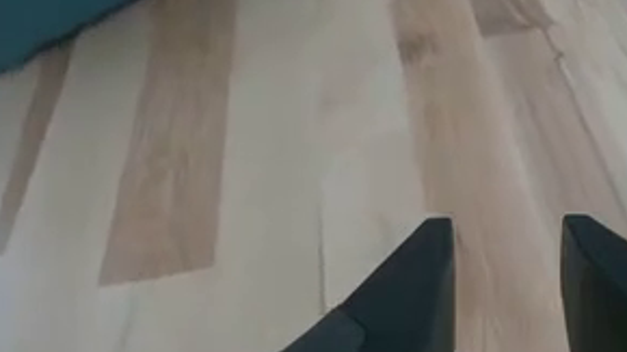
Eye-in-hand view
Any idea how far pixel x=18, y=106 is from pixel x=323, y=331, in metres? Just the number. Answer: 0.358
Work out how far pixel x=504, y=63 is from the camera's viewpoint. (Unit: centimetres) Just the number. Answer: 33.8
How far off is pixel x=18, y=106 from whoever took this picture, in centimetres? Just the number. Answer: 39.2
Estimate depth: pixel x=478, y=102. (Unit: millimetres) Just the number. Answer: 325
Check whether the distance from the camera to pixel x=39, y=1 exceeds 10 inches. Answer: yes
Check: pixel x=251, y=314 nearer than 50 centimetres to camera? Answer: yes
